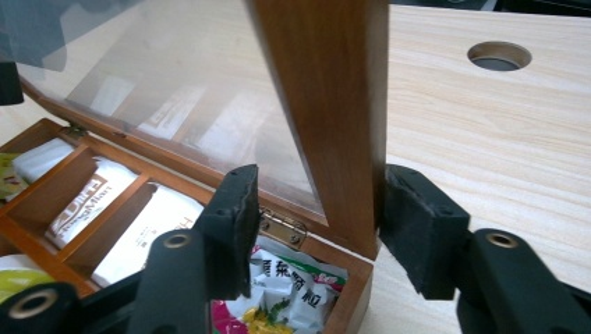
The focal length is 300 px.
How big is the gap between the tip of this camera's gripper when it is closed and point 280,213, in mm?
29

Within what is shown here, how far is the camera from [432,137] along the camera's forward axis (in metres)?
0.222

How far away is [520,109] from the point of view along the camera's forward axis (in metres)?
0.226

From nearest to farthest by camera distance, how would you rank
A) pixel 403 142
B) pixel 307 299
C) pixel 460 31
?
pixel 307 299 → pixel 403 142 → pixel 460 31

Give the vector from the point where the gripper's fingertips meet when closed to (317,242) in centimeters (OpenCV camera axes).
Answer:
(0.0, 2.5, 1.4)

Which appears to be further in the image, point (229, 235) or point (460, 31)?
point (460, 31)

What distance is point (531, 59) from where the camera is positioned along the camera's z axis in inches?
10.29

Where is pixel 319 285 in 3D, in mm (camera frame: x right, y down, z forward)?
(10, 48, 121)

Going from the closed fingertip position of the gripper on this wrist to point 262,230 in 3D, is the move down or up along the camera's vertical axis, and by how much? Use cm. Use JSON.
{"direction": "down", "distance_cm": 2.1}

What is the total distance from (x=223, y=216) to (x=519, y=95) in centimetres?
26.3

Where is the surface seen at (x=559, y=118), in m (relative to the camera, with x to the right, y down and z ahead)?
(0.189, -0.034, 0.215)

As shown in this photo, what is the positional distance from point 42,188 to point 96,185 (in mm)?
28

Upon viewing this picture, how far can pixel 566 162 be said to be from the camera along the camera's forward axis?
0.192 meters

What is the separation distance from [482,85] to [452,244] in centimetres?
23.3

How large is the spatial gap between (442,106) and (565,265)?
13.4 centimetres

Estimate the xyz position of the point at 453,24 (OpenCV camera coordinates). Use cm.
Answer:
(16.7, -15.0, 31.7)

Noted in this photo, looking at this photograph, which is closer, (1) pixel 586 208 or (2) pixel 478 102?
(1) pixel 586 208

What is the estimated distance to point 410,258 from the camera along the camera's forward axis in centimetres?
7.8

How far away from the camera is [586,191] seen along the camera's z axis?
17.7cm

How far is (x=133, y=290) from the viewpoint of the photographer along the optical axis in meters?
0.061

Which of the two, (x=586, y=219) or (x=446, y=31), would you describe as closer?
(x=586, y=219)

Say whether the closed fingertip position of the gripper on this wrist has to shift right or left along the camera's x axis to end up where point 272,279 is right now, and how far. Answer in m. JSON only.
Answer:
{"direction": "left", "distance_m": 0.018}

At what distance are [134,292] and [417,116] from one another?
229 millimetres

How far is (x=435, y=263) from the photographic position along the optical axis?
0.071 m

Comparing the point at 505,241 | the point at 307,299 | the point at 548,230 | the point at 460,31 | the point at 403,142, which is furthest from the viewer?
the point at 460,31

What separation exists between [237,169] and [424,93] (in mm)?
212

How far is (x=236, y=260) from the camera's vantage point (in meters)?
0.072
